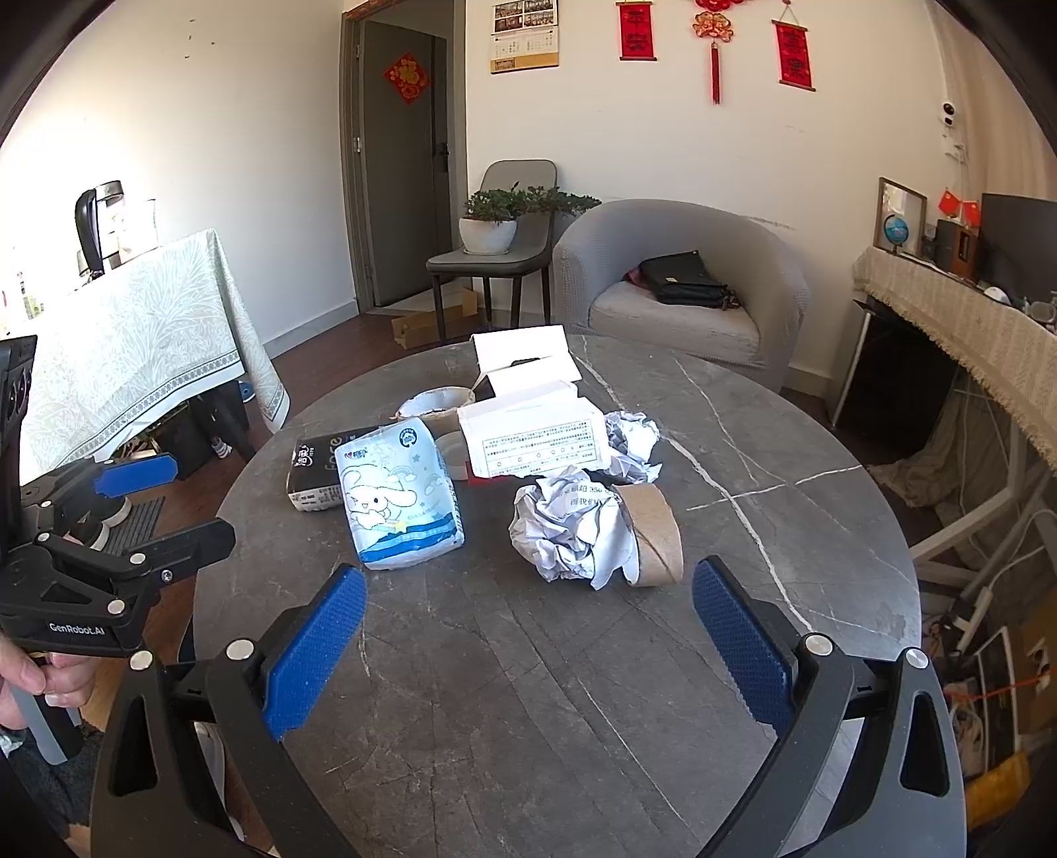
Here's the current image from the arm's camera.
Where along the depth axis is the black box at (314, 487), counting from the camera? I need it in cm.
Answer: 21.5
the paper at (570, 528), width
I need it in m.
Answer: 0.050
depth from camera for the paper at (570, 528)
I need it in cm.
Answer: 17.7
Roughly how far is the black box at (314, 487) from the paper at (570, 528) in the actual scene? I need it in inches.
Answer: 5.9
